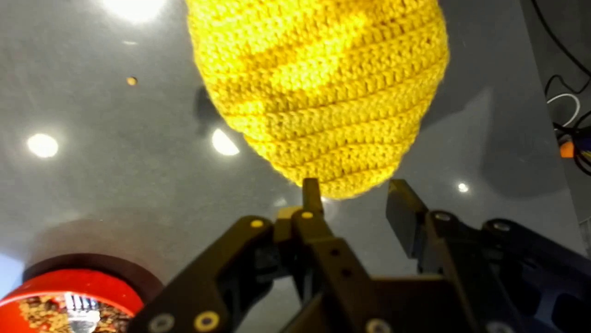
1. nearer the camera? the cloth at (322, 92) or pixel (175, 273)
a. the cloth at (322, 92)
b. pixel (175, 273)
a
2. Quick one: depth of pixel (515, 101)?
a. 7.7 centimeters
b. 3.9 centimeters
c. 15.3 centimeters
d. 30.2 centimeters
d
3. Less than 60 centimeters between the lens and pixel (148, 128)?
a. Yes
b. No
a
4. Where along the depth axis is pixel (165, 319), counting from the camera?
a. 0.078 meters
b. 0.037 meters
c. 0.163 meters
a
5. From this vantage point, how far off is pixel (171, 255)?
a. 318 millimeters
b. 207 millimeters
a
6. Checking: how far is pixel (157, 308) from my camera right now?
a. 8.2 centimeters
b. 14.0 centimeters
a
